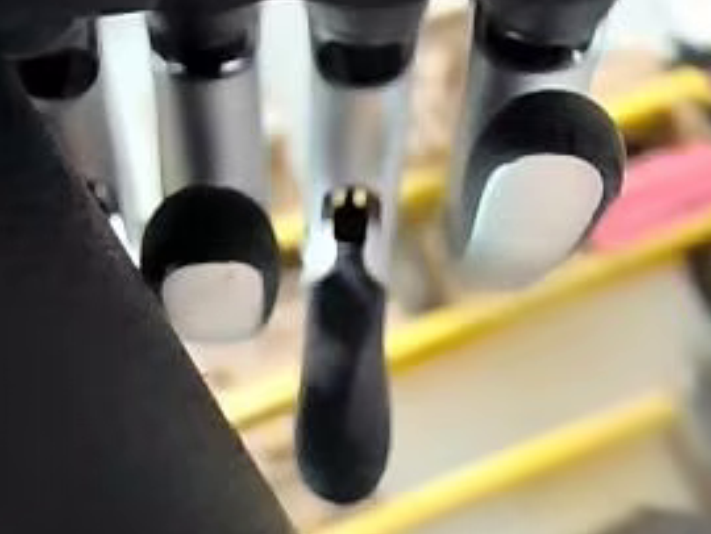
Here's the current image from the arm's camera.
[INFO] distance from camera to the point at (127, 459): 6.4 cm.
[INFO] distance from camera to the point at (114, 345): 6.8 cm.
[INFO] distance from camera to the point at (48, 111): 10.8 cm.
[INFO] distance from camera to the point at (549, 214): 12.0 cm.
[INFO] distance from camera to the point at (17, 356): 6.0 cm.
